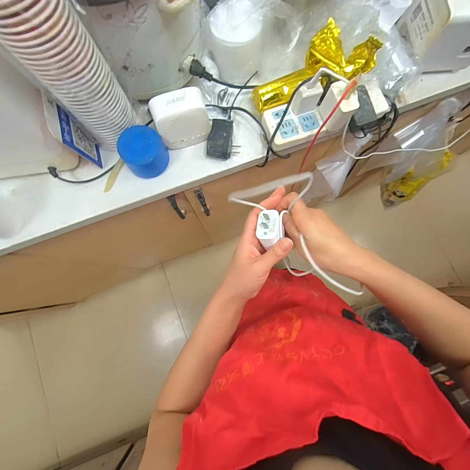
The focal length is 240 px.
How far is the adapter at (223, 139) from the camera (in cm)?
44.6
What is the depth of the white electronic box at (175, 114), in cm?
41.1
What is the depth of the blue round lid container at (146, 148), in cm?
42.2
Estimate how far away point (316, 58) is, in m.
0.387
